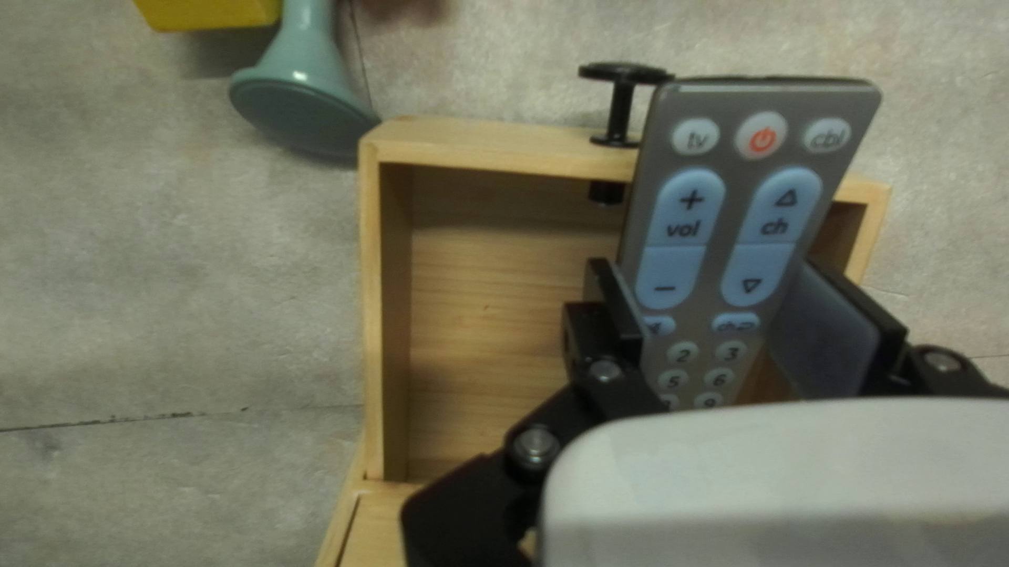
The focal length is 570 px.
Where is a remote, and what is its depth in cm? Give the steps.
Position in the image: (751, 138)
Endpoints: (640, 360), (776, 77)
Span in the image = √((776 − 640)² + (360 − 77)²) = 314 px
True span ≈ 6.7 cm
Distance from the camera = focal length × true span ÷ span in the image = 570 × 6.7 ÷ 314 = 12.2 cm
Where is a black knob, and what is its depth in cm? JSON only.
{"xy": [628, 75], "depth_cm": 16.7}
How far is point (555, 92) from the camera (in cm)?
22.5
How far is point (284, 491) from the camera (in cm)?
32.7
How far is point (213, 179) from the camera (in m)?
0.246
